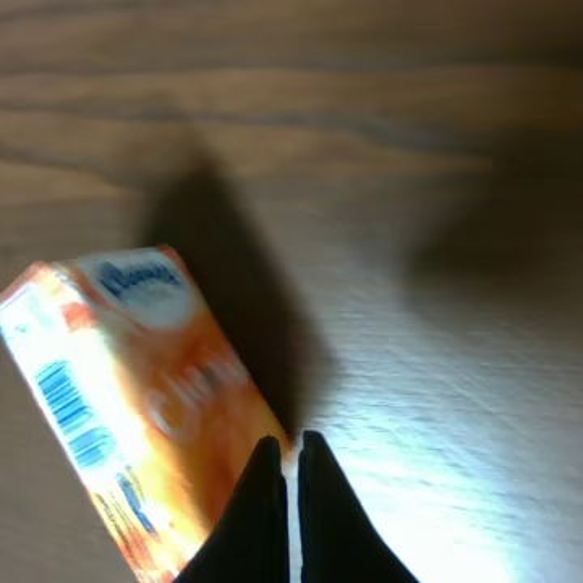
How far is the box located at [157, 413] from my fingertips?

approx. 0.033 m

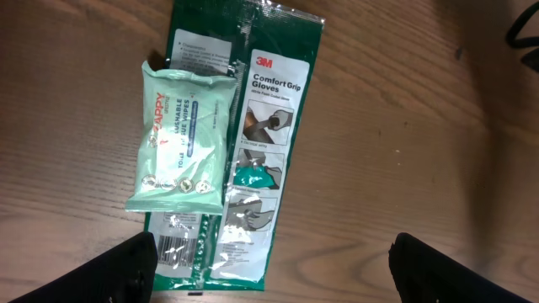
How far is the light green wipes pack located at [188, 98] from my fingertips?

approx. 0.165 m

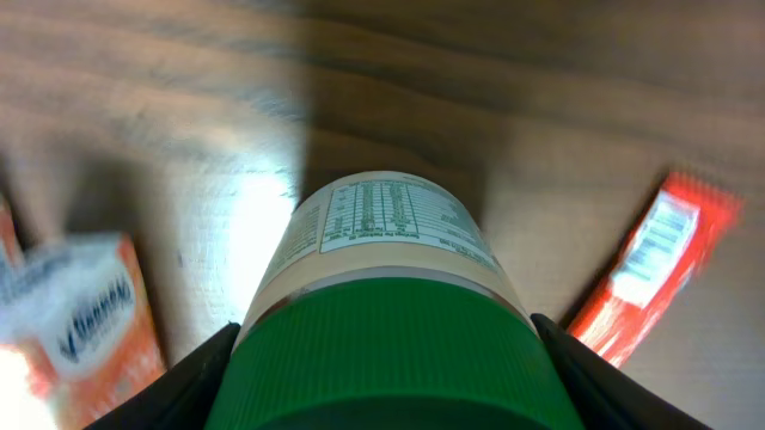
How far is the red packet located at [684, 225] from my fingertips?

approx. 0.108 m

